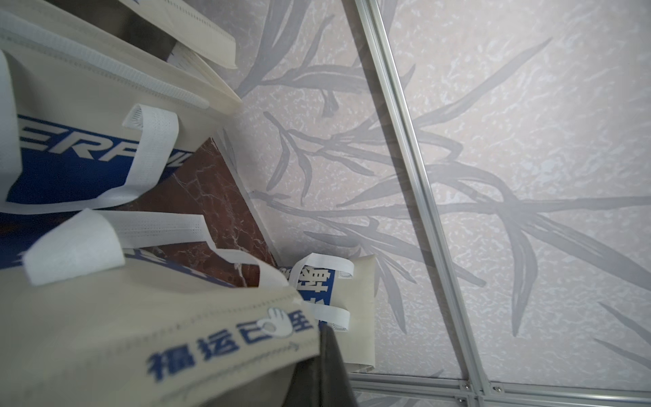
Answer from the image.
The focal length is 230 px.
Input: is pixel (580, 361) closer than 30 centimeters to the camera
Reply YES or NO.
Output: NO
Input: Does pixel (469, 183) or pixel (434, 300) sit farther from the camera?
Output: Pixel (434, 300)
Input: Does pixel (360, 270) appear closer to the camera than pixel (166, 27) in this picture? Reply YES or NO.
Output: NO
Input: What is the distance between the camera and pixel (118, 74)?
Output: Roughly 15.5 centimeters
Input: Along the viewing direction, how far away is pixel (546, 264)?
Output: Roughly 42.5 centimeters
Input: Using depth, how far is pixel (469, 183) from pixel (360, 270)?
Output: Roughly 25.2 centimeters
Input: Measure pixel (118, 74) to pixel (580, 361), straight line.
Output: Roughly 83.4 centimeters
